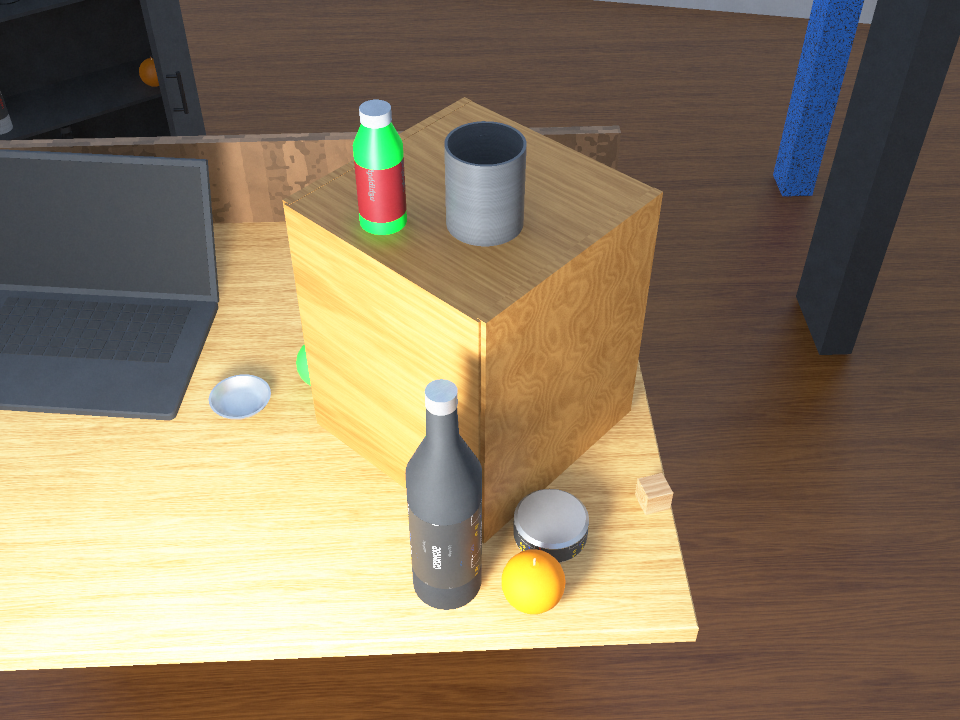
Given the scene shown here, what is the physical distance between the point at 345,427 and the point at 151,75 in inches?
76.61

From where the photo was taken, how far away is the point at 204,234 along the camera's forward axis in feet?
4.780

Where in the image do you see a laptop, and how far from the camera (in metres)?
(103,282), 1.499 metres

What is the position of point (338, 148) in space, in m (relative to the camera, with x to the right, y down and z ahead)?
(-0.208, -0.311, 1.568)

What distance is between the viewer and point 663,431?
246.0cm

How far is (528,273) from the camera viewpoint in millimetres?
1034

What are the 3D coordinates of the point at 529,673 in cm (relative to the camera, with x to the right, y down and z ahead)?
(9.4, 59.3, 201.7)

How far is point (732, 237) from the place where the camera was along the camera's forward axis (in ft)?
9.794

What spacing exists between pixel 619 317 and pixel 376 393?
11.28 inches

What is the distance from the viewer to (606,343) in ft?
3.966

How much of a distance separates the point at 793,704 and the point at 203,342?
4.185ft

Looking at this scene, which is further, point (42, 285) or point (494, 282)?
point (42, 285)

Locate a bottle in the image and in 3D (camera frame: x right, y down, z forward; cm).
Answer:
[444, 506], at (-3.4, 14.1, 102.9)

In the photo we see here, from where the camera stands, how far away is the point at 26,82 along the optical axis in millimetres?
2906

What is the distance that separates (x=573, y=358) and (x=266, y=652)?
1.490ft

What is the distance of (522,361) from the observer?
1073 millimetres

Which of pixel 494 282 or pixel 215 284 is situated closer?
pixel 494 282

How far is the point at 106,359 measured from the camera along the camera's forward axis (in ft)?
4.643
